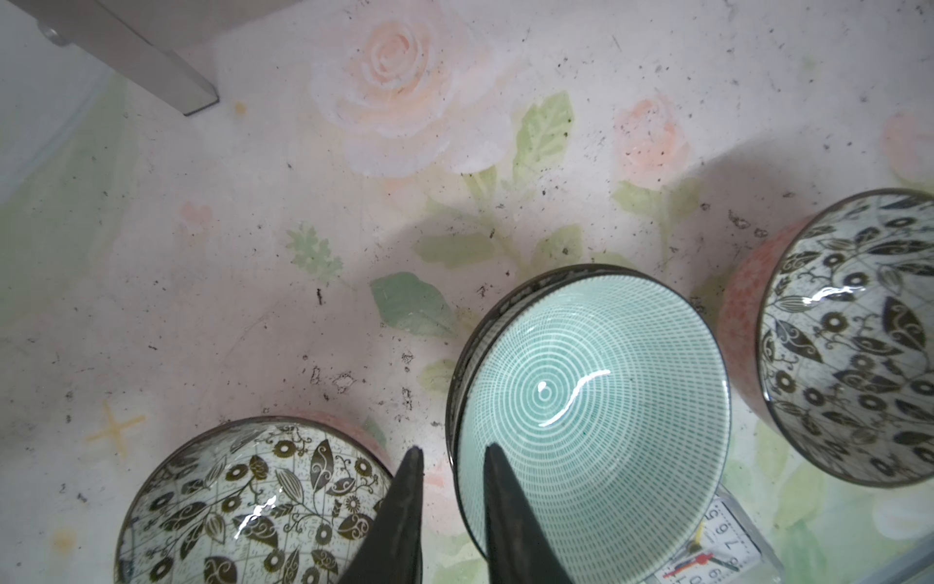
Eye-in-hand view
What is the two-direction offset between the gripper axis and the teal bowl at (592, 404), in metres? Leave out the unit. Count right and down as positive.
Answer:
[0.071, 0.039]
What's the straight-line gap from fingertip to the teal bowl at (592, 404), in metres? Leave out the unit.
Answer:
0.100
